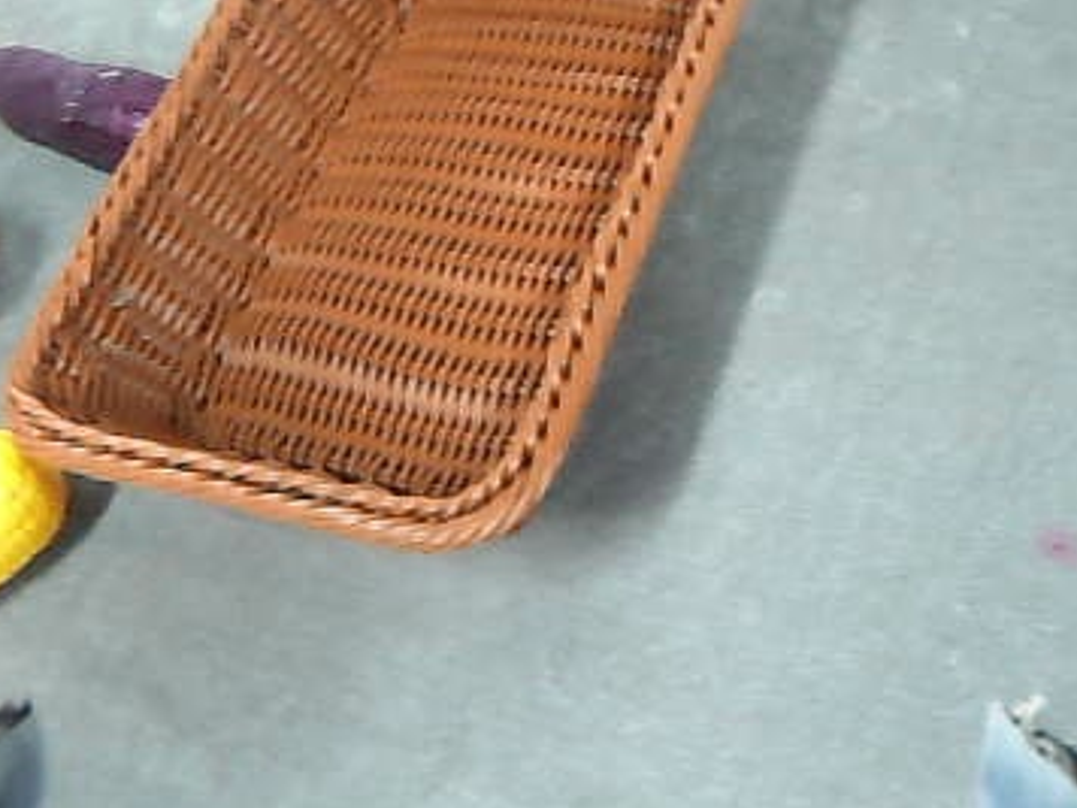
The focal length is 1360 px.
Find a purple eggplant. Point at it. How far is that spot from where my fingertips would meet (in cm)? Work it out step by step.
Where the fingertips would meet: at (543, 740), depth ≈ 13.4 cm
Purple eggplant: at (80, 110), depth ≈ 53.4 cm
Ahead = object depth - fingertip depth = 53.4 - 13.4 = 40.0 cm
Right of the fingertips ≈ -18.1 cm
Down from the fingertips ≈ -16.9 cm
Total distance = √(ahead² + right² + down²) = √(40.0² + (-18.1)² + (-16.9)²) = 47.0 cm
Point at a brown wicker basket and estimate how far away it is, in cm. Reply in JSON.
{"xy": [334, 301], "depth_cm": 48.9}
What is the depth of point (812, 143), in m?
0.480
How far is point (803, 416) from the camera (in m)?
0.430
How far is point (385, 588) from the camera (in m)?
0.440
